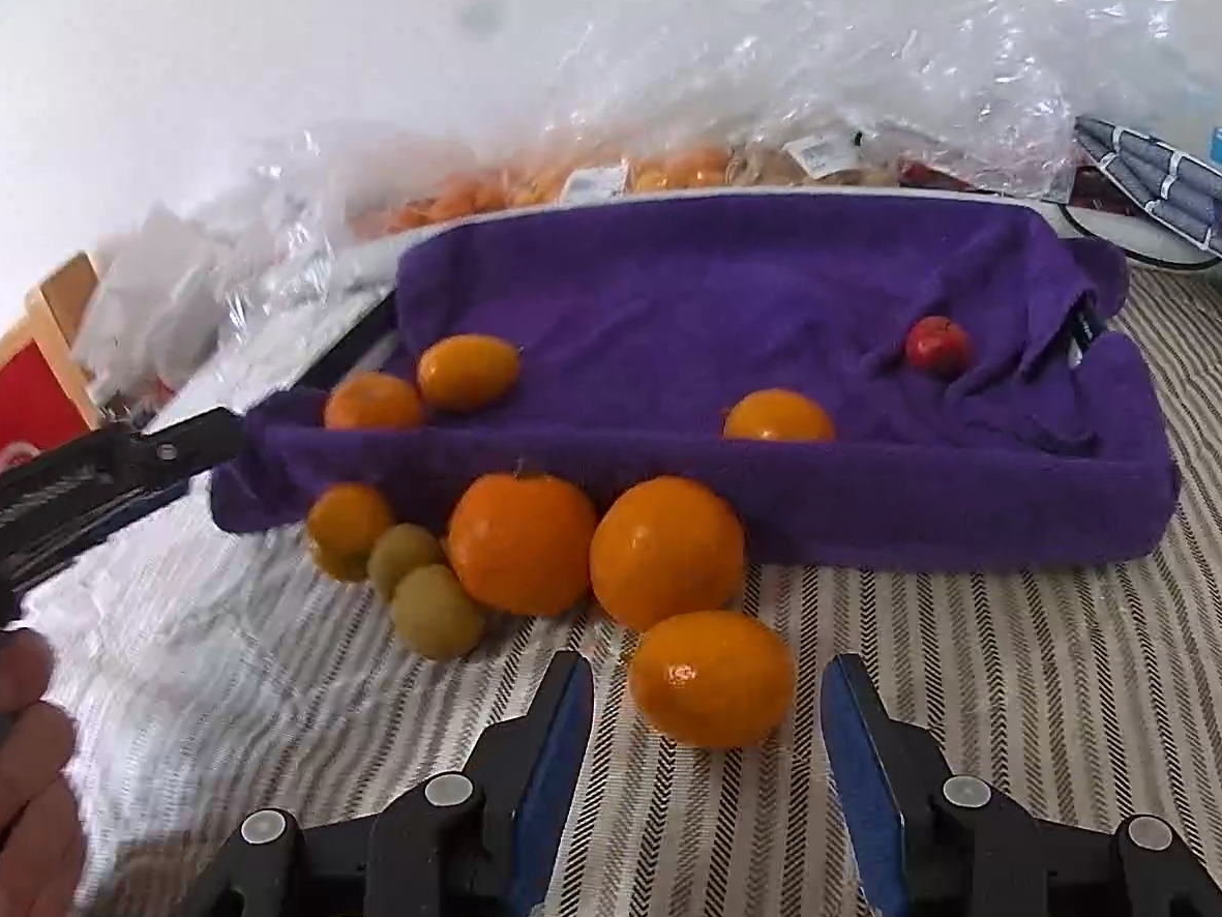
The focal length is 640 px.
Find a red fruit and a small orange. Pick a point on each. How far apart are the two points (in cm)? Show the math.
Red fruit: at (937, 346), depth: about 21.5 cm
Small orange: at (713, 678), depth: about 13.1 cm
Offset in the image plane: about 12.5 cm
Depth offset = 21.5 - 13.1 = 8.4 cm
Total distance = sqrt(offset in the image plane^2 + depth offset^2) = sqrt(12.5^2 + 8.4^2) = 15.1 cm
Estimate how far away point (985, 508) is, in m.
0.151
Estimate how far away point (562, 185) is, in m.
0.410
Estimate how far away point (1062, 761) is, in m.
0.126
